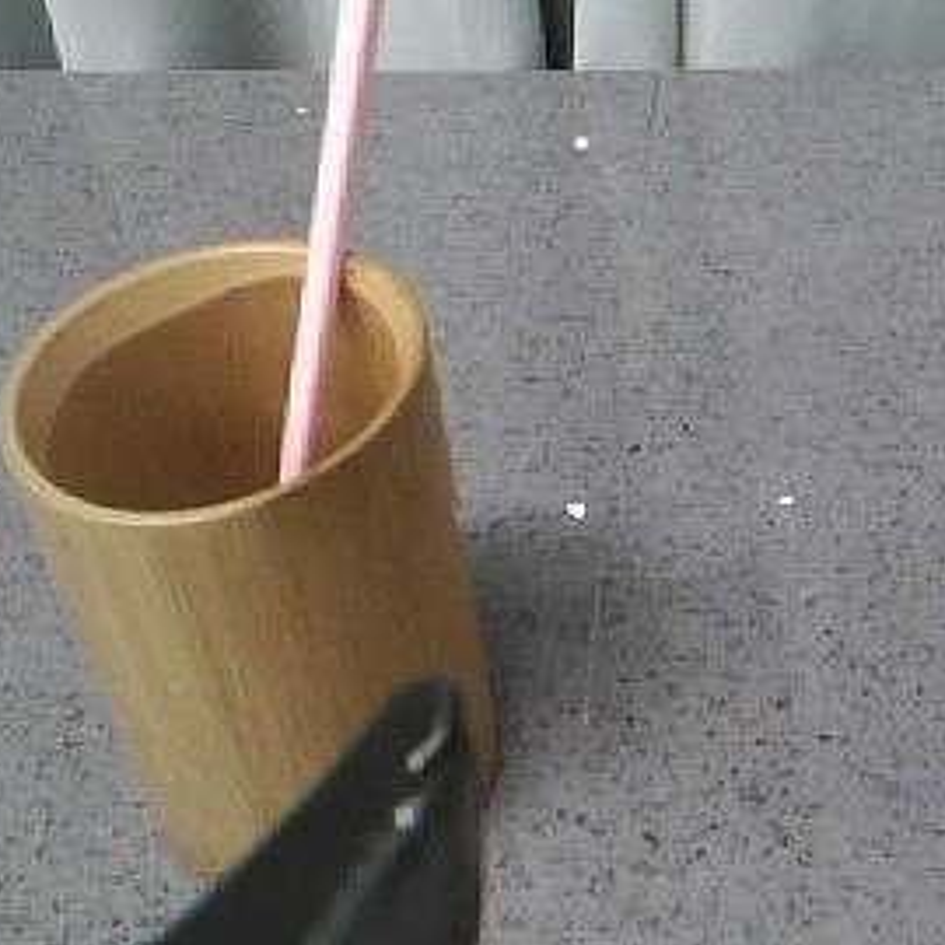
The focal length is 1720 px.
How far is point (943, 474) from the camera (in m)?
0.487
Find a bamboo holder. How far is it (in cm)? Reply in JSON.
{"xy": [250, 607], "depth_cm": 31.1}
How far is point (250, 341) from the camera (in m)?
0.370
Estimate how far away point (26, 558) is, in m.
0.469
